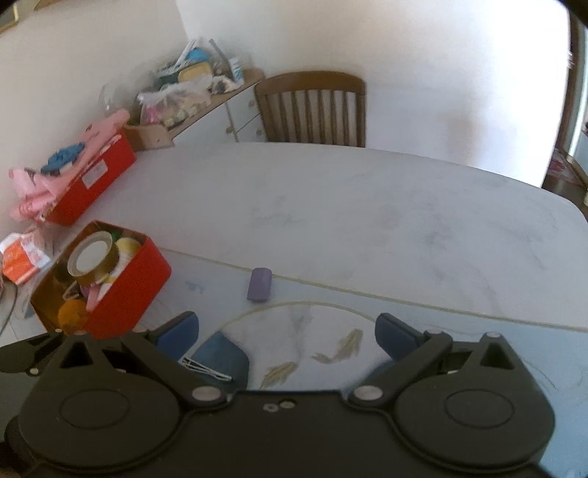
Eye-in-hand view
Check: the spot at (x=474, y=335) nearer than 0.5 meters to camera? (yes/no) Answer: yes
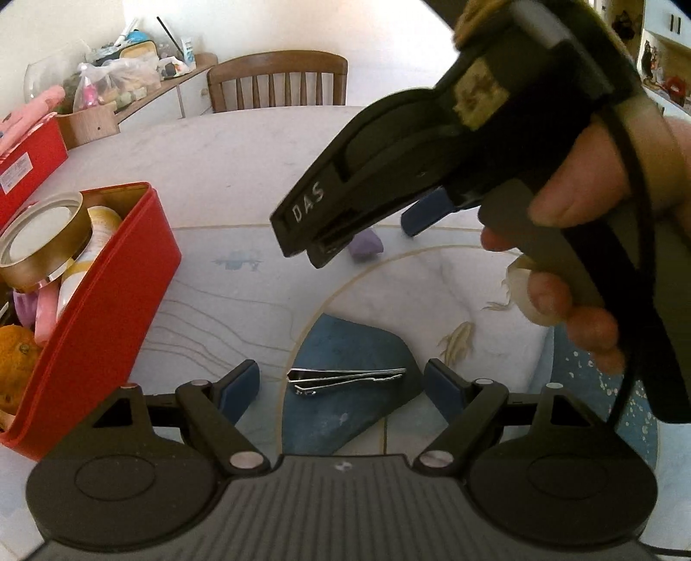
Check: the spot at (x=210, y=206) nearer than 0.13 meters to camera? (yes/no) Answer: no
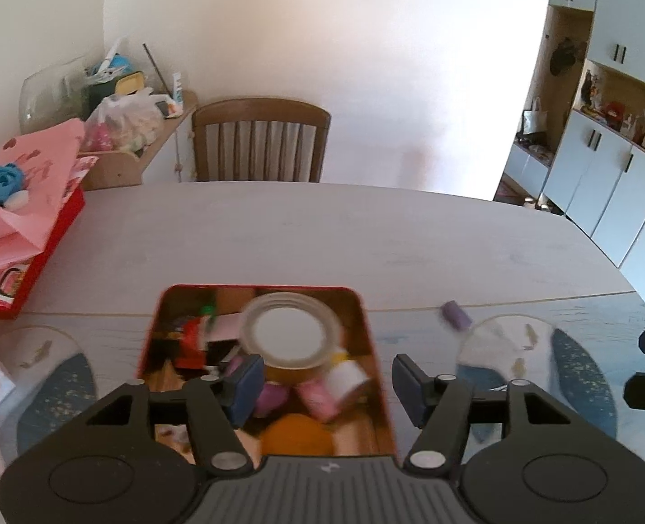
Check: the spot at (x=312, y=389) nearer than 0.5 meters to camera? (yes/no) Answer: yes
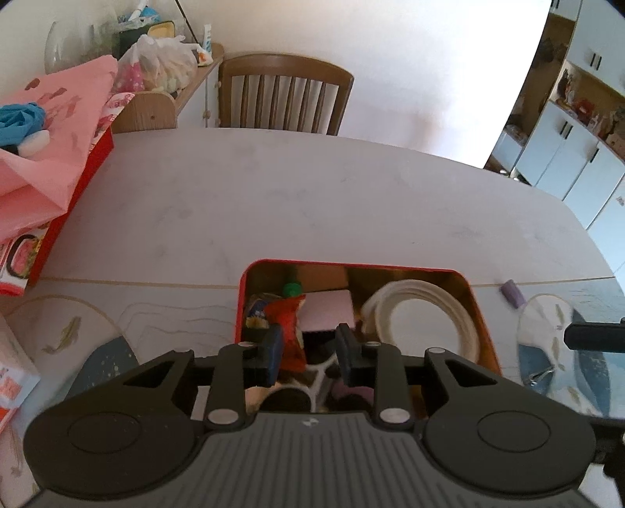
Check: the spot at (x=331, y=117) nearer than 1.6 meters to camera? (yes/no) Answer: yes
